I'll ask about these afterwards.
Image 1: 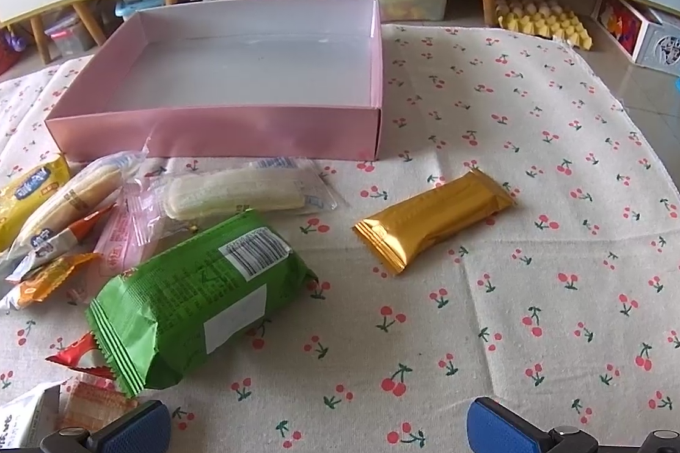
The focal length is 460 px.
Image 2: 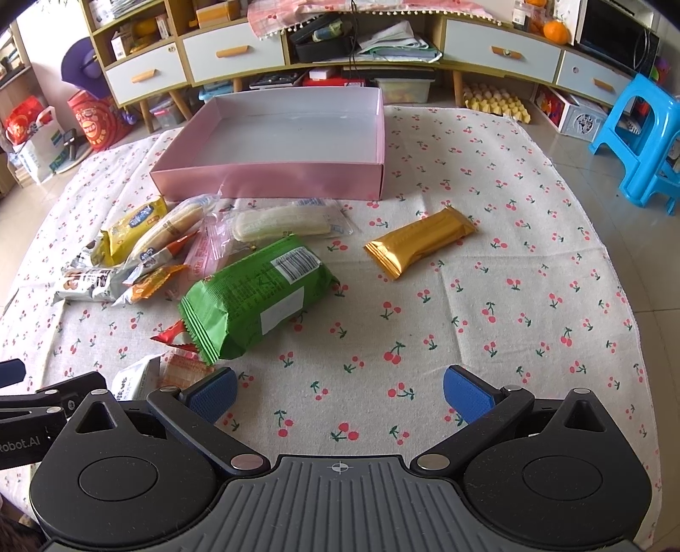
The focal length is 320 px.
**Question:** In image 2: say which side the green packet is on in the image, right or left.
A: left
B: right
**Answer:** A

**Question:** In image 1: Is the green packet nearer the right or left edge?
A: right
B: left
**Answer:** B

